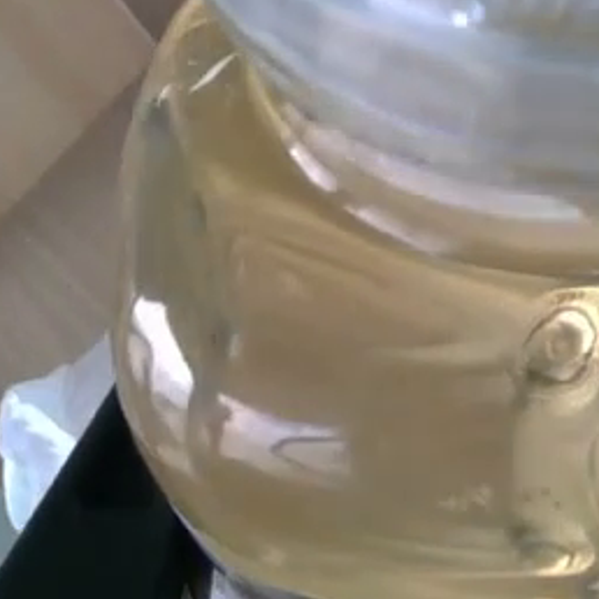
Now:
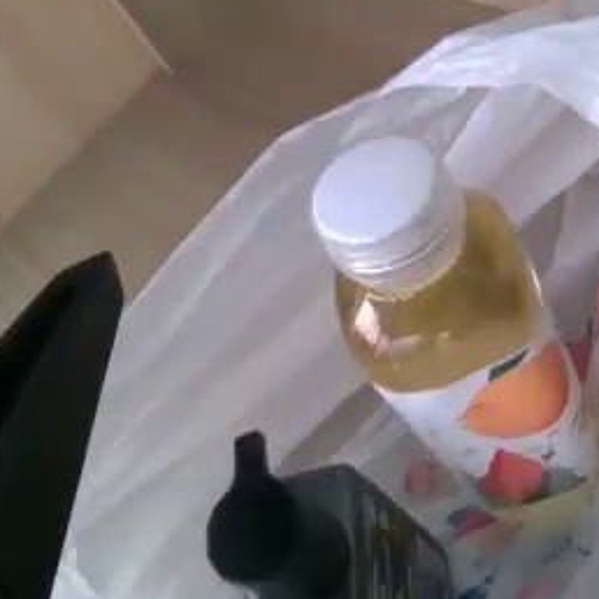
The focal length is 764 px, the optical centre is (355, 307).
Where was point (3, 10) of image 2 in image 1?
[12, 5]
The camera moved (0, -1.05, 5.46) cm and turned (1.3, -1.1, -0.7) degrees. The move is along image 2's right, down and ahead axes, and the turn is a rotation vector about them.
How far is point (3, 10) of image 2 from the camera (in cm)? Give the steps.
In image 1: (12, 5)
Lens distortion: small
Corrected for the turn = (12, 5) rotated by (-1.3, 1.1, 0.7) degrees = (36, 23)
Disparity in x = 36 - 3 = 33 px
Pixels from centre = 36 - 355 = -319 px
Depth = (focal length · move right - pixels from centre · move ahead) / disparity = (764 · 0 - (-319) · 5.46) / 33 = (0 - (-1741.74)) / 33 = 1741.74 / 33 = 52.8 cm
